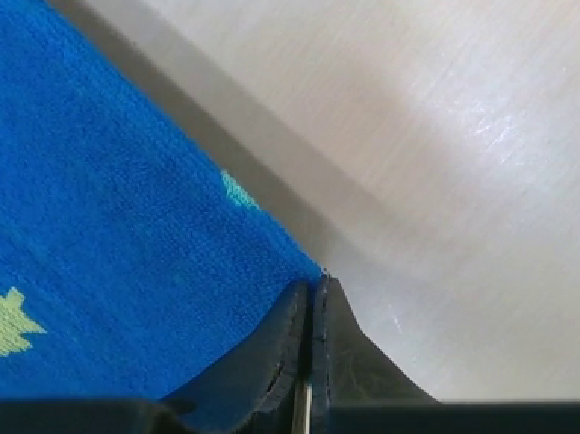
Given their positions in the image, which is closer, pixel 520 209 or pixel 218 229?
pixel 218 229

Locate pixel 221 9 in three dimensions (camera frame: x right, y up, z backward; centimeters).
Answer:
(-1.9, 5.8, -16.8)

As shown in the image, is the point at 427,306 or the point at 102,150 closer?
the point at 102,150

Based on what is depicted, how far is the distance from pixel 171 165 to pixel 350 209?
0.057m

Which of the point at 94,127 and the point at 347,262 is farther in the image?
the point at 347,262

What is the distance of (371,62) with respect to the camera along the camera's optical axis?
169mm

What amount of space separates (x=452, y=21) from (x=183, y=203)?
0.291ft

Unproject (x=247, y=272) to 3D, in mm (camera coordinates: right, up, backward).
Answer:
(-11, -15, -161)

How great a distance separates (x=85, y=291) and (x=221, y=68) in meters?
0.073

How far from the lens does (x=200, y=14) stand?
0.554 ft

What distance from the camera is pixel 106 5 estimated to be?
0.170m

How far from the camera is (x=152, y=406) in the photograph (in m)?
0.036

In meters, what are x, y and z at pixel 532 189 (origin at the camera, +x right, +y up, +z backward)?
(0.074, 0.008, -0.176)

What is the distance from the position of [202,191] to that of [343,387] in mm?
86

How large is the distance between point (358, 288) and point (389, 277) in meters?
0.011

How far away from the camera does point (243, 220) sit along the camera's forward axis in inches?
6.16

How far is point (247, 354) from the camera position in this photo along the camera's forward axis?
0.316ft

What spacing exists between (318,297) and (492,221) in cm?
7.8

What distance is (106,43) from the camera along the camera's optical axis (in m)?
0.174

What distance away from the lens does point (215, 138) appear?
7.08 inches

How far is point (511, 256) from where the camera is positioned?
7.24 inches
